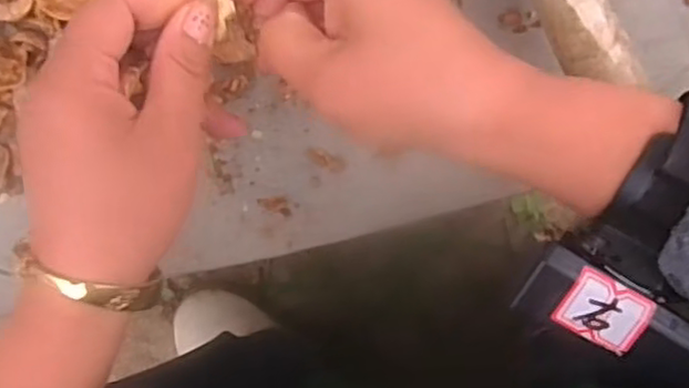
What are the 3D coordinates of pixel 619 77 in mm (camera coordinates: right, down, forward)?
(119, -52, 329)

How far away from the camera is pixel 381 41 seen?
0.260m

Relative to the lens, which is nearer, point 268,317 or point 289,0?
point 289,0

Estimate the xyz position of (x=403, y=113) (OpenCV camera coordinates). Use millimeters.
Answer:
(21, -29, 267)

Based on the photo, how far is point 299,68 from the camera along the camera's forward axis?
0.891 ft

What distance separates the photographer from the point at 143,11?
10.83 inches

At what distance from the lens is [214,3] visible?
0.925 ft

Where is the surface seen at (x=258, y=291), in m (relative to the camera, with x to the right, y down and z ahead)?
(-0.077, 0.085, 0.643)

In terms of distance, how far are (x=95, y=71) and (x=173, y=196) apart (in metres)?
0.053

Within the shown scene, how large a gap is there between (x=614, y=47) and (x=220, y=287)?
409 mm

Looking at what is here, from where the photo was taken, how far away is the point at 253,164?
385 millimetres

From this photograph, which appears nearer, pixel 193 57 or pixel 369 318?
pixel 193 57

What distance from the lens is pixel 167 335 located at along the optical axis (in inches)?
24.98

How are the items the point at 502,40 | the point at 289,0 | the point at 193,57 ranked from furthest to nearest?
the point at 502,40
the point at 289,0
the point at 193,57

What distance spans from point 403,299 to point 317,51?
41.1 cm

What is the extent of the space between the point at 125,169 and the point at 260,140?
141 mm

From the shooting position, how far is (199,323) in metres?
0.611

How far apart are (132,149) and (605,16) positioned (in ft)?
0.709

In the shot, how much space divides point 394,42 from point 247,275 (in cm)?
41.3

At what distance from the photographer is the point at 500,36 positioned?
0.385 metres

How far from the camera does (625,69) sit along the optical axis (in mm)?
328

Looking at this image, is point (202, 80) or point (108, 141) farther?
point (202, 80)

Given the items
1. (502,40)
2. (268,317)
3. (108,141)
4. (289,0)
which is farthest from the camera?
(268,317)
